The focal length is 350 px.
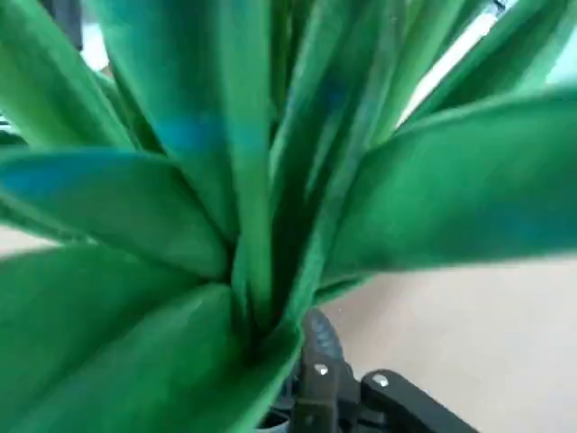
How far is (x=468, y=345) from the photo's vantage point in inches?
14.93

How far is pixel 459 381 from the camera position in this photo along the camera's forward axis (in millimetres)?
370

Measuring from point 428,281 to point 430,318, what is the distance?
0.134 feet

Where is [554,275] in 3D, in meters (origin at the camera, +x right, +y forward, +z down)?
(0.302, 0.397, 0.064)

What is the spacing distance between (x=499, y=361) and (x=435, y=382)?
7.4 cm

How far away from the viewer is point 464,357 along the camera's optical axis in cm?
37.6

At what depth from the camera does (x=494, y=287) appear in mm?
394

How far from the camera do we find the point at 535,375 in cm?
37.1

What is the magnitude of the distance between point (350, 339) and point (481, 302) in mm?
155

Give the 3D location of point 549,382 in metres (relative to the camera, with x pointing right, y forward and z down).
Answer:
(0.276, 0.369, 0.174)

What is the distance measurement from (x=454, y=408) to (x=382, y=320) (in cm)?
11.4

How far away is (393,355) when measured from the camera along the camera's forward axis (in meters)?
0.377

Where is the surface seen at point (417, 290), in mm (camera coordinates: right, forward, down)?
(143, 394, 80)

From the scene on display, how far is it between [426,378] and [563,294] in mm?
185

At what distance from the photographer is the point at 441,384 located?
0.370 metres

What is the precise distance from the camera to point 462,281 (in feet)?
1.299

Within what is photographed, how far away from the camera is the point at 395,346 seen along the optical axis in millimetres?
379
